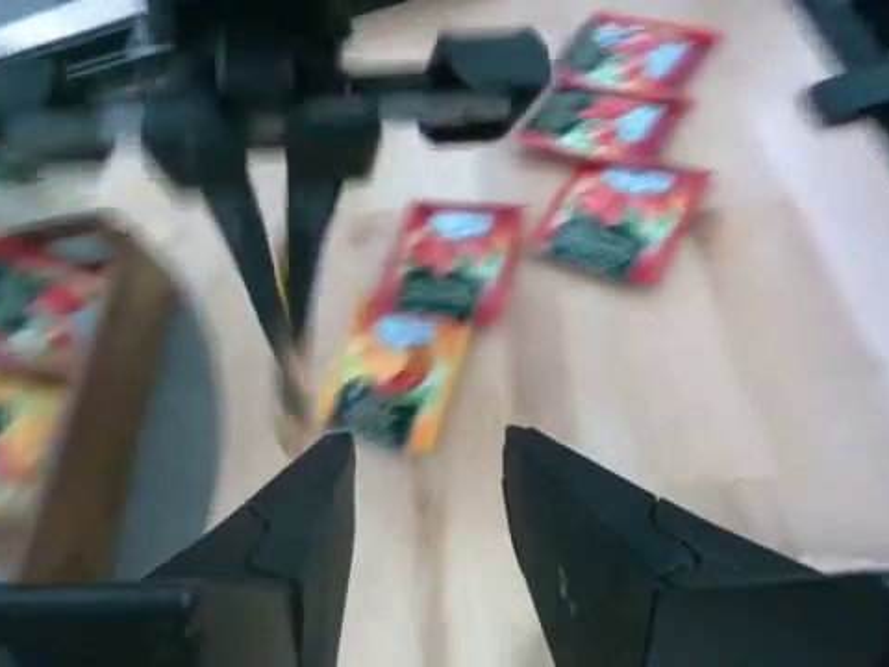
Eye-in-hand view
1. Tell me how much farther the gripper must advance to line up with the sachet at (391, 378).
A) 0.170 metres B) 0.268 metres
A
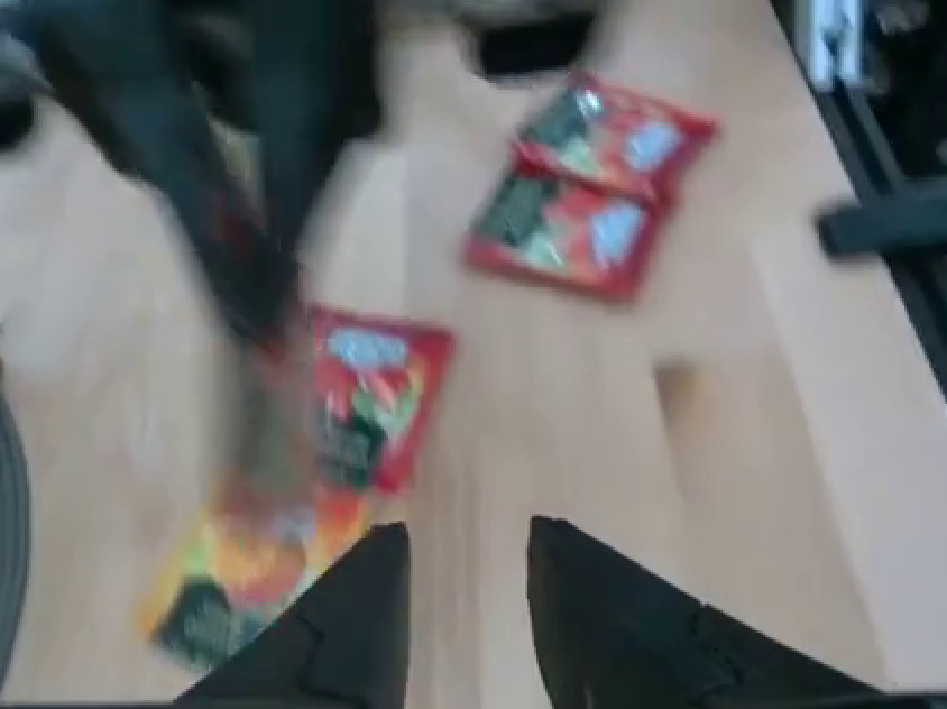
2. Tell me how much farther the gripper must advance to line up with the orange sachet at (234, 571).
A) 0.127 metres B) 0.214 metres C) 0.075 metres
A
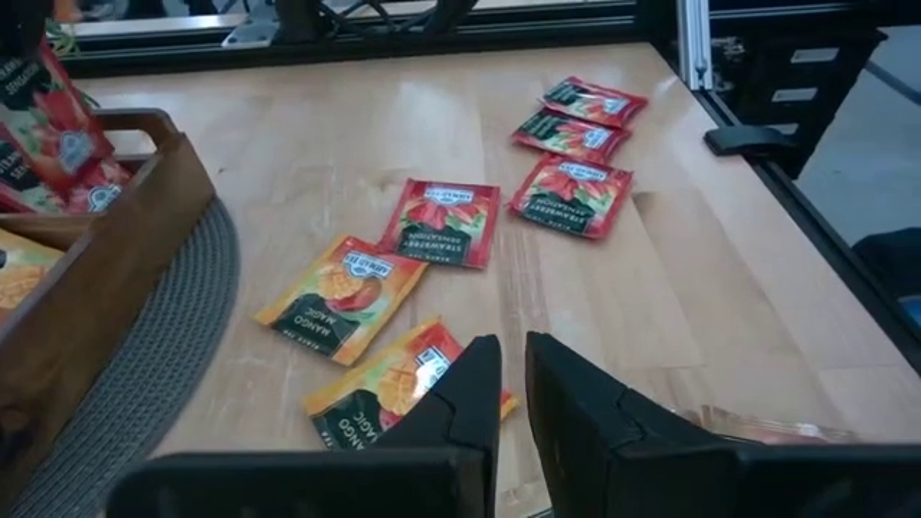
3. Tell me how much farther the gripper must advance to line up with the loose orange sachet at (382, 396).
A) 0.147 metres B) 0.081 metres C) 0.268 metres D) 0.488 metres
B
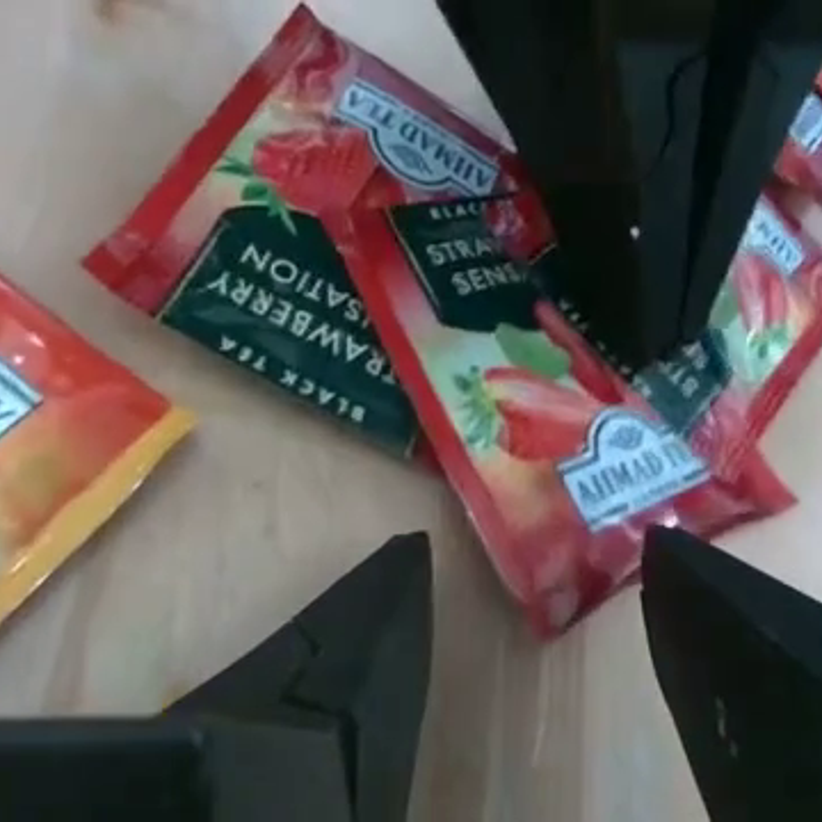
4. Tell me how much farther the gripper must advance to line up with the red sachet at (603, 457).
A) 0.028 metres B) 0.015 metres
B
